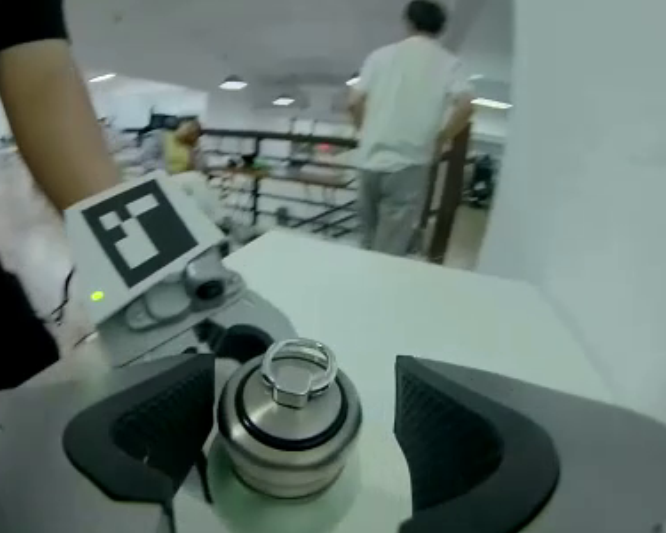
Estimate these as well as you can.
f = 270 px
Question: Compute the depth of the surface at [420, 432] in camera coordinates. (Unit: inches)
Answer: Approx. 3.1 in.

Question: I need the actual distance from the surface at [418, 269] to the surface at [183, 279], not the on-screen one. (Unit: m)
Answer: Approx. 0.447 m.

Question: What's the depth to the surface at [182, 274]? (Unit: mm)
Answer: Approx. 139 mm.

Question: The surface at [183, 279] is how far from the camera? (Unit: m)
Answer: Approx. 0.141 m.

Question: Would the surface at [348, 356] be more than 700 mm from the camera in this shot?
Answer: No.

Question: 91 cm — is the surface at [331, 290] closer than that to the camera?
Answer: Yes.

